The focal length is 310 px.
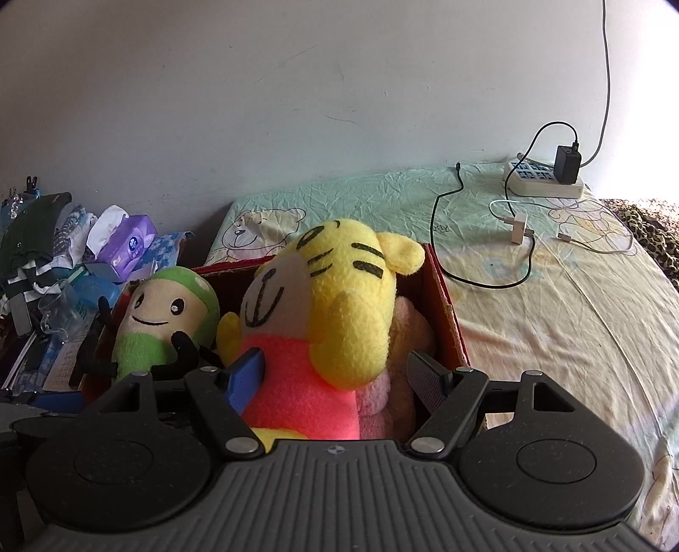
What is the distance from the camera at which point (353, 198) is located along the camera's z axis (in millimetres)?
563

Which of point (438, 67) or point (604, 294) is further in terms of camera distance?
point (438, 67)

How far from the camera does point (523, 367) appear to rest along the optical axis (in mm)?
274

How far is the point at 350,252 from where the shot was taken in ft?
0.520

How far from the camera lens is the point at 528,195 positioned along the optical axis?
489 millimetres

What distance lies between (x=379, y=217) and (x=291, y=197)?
0.190 metres

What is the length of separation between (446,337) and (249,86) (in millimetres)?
541

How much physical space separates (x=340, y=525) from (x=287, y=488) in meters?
0.012

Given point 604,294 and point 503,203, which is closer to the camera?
point 604,294

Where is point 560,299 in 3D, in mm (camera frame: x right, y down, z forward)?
(279, 30, 324)

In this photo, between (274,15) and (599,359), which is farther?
(274,15)

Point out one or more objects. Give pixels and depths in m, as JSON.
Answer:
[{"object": "bed sheet", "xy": [552, 323], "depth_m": 0.303}, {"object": "power strip", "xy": [548, 181], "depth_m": 0.469}, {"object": "green plush", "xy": [144, 340], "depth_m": 0.171}, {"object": "red cardboard box", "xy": [447, 307], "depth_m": 0.191}, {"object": "yellow tiger plush", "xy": [340, 306], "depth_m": 0.137}]

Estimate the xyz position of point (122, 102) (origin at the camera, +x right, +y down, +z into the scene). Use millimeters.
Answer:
(-439, -355, 463)

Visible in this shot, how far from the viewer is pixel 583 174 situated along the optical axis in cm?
62.0

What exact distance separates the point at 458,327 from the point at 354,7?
54.0cm

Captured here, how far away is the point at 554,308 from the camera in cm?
31.8

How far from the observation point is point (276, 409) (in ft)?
0.408

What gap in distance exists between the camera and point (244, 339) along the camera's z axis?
162 mm
